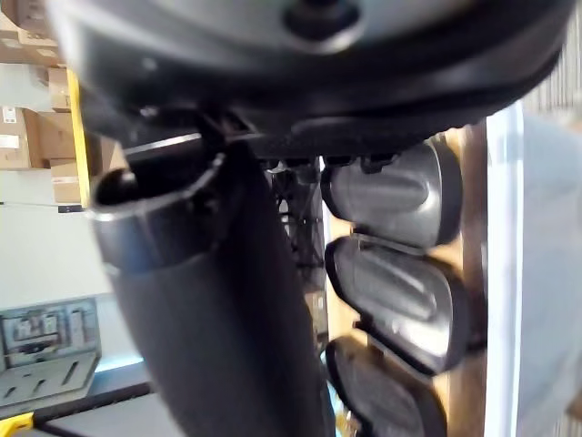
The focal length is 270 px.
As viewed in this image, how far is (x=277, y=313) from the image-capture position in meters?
0.068

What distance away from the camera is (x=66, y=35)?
0.046 meters

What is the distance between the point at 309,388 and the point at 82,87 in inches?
3.57

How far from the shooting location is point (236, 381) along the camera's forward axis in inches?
2.46

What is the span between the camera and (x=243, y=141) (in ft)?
0.217

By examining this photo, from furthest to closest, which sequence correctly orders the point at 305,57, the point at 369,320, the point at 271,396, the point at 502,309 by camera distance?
the point at 369,320, the point at 502,309, the point at 271,396, the point at 305,57

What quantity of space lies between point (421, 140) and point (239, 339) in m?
0.079

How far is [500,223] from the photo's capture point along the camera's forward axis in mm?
282

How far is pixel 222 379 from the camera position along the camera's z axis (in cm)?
6.1

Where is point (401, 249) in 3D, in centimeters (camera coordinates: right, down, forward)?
(13.5, 3.3, 35.5)

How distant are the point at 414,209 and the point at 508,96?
0.907 ft

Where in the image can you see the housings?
(391, 291)

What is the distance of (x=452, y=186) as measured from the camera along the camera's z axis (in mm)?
282

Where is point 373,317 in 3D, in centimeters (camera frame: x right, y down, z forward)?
(11.5, 13.9, 41.3)

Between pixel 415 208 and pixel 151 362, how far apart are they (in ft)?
1.043

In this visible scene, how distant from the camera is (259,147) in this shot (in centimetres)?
7.7

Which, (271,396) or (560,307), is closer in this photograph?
(271,396)

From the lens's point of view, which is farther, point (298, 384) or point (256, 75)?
point (298, 384)
